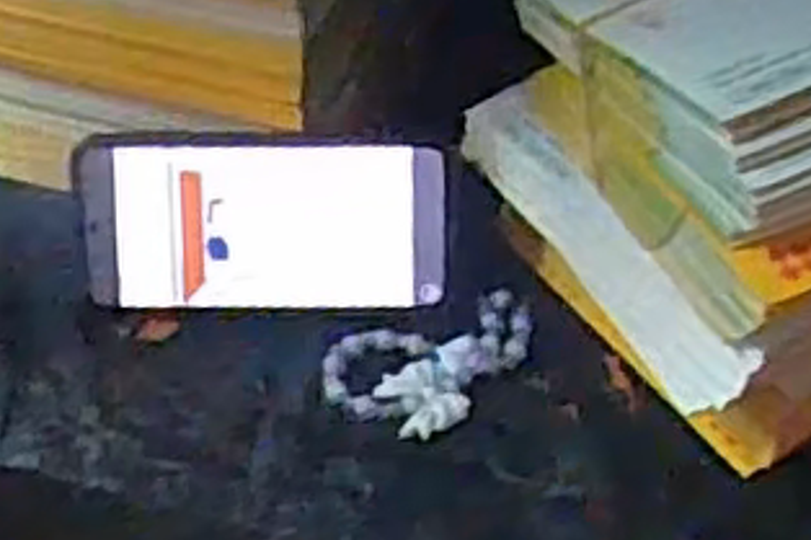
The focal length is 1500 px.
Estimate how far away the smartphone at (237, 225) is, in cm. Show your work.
Edge pixels: (78, 223), (446, 223)
Physical span parallel to the image plane ≈ 15.7 cm
Apparent span = 446 - 78 = 368 px
Depth = focal length * physical span / apparent span = 1500 * 15.7 / 368 = 64.0 cm
